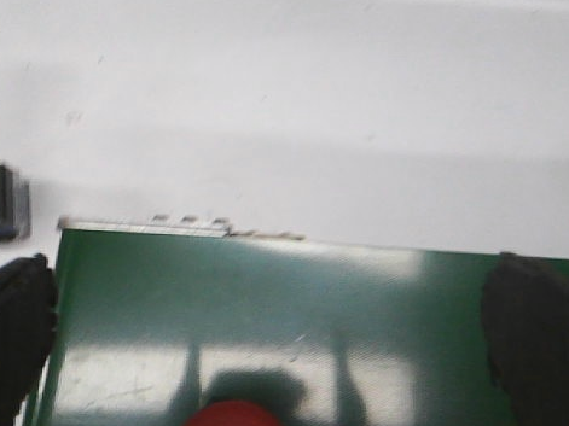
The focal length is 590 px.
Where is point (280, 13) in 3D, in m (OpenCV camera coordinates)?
(-0.002, -0.129, 0.374)

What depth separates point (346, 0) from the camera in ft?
1.239

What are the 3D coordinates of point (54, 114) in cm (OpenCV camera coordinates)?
(-13.7, -5.9, 34.9)

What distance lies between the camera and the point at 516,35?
37.4 centimetres

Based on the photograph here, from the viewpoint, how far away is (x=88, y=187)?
33.7 centimetres

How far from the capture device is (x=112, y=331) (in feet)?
0.835

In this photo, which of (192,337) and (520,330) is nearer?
(520,330)

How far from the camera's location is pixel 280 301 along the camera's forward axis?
260 millimetres

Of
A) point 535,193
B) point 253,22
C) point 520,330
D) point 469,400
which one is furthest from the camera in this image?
point 253,22

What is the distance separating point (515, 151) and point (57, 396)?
27.3 centimetres

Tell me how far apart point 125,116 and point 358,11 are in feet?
0.534

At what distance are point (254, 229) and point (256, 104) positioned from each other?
7.9 cm

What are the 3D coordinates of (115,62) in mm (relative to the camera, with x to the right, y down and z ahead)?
(-105, -94, 360)

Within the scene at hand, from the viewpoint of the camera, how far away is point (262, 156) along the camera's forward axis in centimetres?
34.5

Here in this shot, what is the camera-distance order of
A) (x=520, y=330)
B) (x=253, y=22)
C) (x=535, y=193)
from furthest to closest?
(x=253, y=22) → (x=535, y=193) → (x=520, y=330)

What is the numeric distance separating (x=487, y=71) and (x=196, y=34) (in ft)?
0.604

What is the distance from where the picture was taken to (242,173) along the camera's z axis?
34.1 cm

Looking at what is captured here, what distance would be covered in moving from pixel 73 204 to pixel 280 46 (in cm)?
15.8

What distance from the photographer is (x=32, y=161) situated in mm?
341

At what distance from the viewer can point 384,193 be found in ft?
1.116

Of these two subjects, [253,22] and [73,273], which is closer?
[73,273]

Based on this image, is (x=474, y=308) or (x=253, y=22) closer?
(x=474, y=308)

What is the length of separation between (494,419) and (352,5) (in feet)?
0.836
